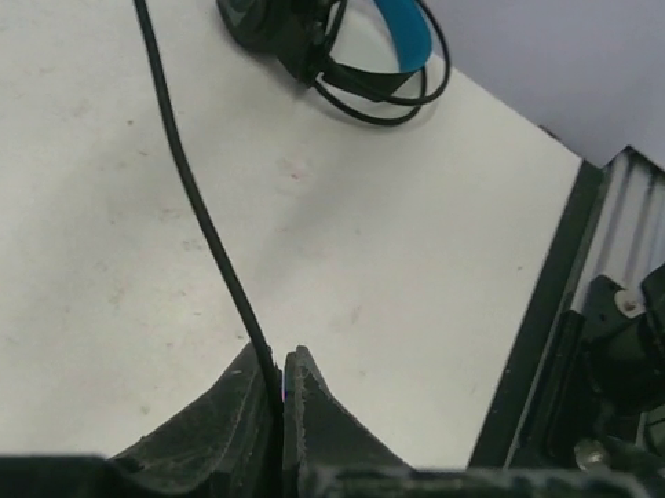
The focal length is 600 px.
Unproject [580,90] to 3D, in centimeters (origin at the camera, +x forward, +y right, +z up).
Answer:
(66.4, 26.5, 17.0)

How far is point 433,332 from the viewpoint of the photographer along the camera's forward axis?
1.474 feet

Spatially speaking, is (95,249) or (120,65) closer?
(95,249)

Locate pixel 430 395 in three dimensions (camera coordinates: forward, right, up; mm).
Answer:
(419, 69, -104)

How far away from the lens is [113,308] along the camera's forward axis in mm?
362

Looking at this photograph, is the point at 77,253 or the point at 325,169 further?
the point at 325,169

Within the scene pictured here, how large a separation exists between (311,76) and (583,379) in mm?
323

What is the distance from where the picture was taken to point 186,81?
19.20 inches

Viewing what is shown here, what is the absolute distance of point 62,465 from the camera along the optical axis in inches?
1.29

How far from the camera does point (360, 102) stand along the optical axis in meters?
0.555

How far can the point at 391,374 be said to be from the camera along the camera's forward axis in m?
0.415

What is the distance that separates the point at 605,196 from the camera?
0.633 metres

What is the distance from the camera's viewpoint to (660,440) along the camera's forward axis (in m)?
0.464

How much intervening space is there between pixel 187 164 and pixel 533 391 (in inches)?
12.30

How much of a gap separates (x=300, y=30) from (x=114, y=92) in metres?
0.152

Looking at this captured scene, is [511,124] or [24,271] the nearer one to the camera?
[24,271]

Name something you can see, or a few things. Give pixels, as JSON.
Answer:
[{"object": "thin black cable", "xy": [190, 185]}]

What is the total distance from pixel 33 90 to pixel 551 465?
0.460m
